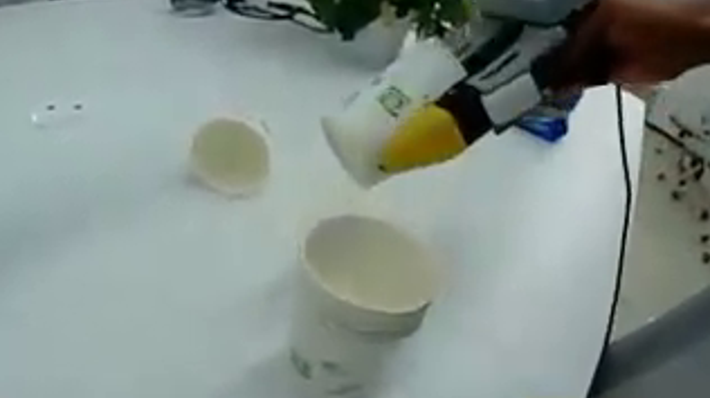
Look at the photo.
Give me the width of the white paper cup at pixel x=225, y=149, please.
The estimated width of the white paper cup at pixel x=225, y=149 is 74 mm.
